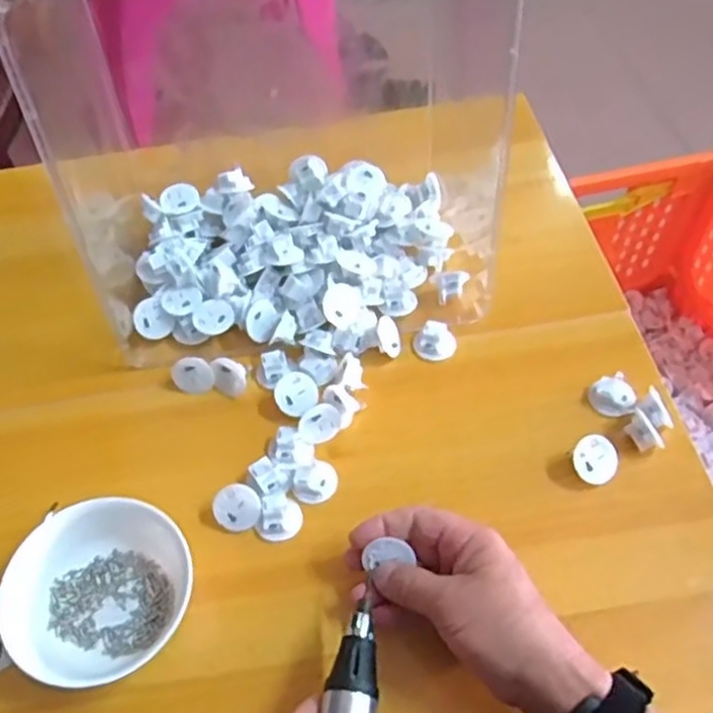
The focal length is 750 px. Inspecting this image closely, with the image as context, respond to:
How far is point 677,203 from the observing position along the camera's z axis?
42.23 inches

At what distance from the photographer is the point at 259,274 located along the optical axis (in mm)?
608

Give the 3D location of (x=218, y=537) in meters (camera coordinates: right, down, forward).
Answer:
(-0.095, 0.125, 0.514)

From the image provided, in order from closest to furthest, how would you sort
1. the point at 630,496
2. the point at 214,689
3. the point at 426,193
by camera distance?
the point at 214,689 < the point at 630,496 < the point at 426,193

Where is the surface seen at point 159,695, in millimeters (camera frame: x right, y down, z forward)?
(-122, 209, 459)

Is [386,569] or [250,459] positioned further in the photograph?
[250,459]

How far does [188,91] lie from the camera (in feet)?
1.909

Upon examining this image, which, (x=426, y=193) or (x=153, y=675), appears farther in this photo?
(x=426, y=193)

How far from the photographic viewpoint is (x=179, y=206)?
0.626 m

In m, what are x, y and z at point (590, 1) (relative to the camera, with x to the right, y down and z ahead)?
(0.532, -0.810, 1.712)

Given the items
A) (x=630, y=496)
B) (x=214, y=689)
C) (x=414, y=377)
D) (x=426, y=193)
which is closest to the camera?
(x=214, y=689)

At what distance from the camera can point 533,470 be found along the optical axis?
1.751ft

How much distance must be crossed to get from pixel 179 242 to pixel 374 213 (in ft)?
0.537

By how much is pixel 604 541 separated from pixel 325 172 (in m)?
0.365

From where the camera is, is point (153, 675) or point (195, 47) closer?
point (153, 675)

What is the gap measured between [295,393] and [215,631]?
0.569ft

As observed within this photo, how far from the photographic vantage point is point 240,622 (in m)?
0.484

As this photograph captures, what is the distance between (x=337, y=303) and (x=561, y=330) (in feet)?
0.573

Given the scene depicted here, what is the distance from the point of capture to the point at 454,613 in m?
0.409

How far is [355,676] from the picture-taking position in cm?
40.6

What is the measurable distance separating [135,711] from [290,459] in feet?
0.613

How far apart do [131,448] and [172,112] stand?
268 mm

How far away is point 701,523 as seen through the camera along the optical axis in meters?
0.506
